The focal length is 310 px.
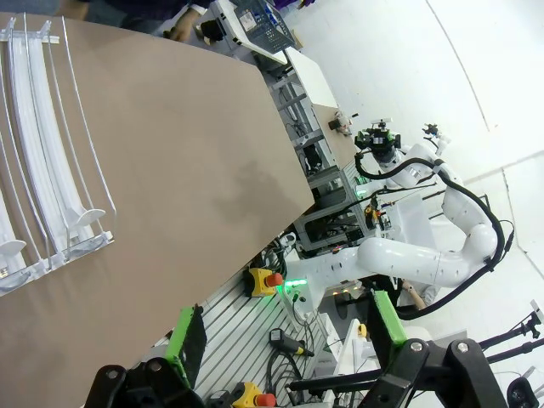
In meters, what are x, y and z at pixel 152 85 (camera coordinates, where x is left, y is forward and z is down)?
(0.267, 0.573, -0.286)

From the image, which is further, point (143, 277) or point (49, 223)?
point (143, 277)

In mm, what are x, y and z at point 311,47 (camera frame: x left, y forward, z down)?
(-494, 4047, -2565)

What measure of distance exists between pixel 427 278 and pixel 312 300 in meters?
0.404

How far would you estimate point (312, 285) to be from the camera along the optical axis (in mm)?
1022

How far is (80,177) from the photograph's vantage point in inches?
15.04

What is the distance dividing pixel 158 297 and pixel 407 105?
4170mm

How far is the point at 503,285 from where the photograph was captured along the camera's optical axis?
3007 mm

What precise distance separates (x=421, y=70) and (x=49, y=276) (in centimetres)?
439.8

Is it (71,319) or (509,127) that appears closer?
(71,319)

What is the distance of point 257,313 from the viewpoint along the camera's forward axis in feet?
2.957

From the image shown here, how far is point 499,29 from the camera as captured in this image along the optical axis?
2755 mm

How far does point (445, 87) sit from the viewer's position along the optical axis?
11.195ft

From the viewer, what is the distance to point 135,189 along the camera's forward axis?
475mm

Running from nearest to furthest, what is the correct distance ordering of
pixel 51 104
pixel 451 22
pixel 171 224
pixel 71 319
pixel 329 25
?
pixel 71 319, pixel 51 104, pixel 171 224, pixel 451 22, pixel 329 25

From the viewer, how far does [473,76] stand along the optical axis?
3181mm

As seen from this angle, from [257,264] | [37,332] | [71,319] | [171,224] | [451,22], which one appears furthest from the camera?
[451,22]

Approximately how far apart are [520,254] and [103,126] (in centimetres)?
472.1

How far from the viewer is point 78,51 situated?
40.9cm

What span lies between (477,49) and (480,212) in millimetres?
3748

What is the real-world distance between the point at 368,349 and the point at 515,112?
3868 mm

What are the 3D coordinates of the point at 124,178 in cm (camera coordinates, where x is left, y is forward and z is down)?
(25.2, 45.8, -6.8)

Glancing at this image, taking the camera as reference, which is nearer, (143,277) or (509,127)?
(143,277)
